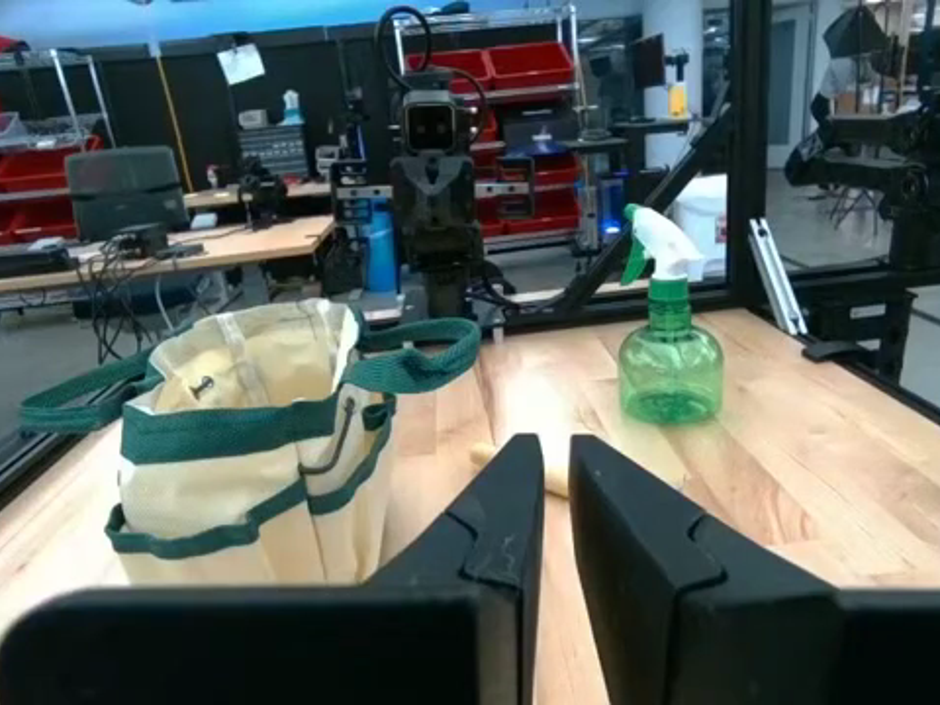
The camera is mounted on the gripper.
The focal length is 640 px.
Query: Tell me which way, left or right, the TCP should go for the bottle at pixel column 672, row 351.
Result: right
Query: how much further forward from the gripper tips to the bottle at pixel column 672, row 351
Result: 37.5 centimetres
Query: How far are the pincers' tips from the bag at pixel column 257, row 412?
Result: 18.5 centimetres
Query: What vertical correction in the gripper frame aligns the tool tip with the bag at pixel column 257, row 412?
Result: down: 5.3 centimetres
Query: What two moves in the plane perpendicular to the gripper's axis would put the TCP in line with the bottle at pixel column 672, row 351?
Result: right: 12.4 centimetres and down: 11.0 centimetres
